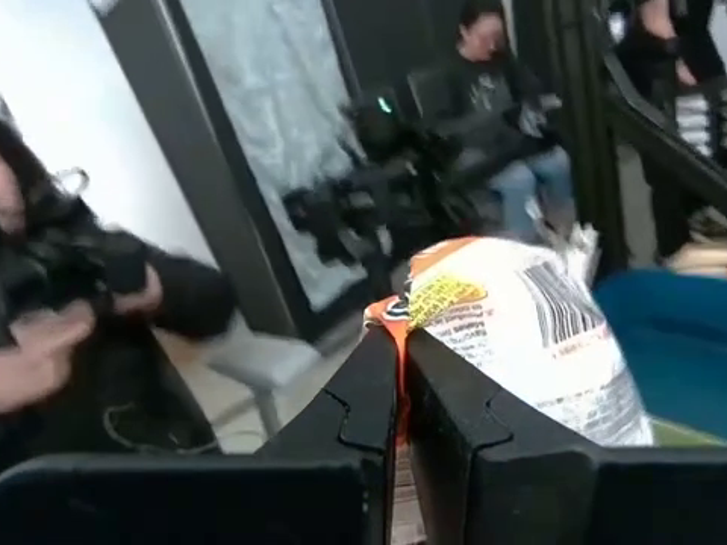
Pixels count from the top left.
Input: Tell me the distance from the viewpoint to the point at (556, 82).
Output: ~44.3 centimetres
Input: Estimate how far from the lens the point at (380, 62) is.
Output: ~278.3 centimetres
Input: Give me the direct distance from the point at (556, 82) to the point at (94, 137).
Output: ~230.9 centimetres
